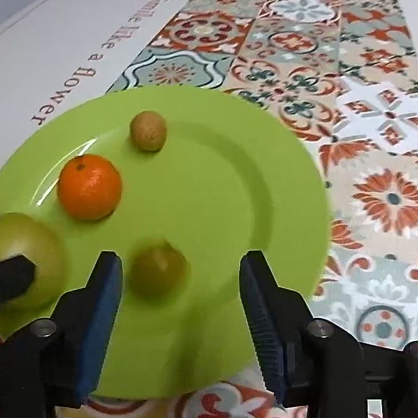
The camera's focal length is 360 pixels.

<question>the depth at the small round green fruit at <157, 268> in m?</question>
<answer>0.169 metres.</answer>
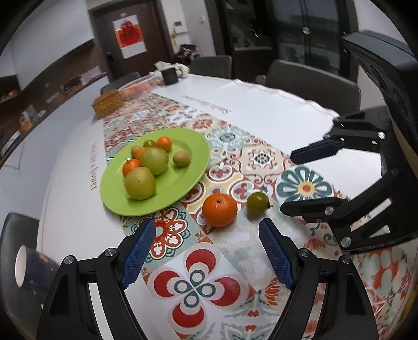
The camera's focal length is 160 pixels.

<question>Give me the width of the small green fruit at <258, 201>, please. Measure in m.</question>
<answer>0.030 metres.</answer>
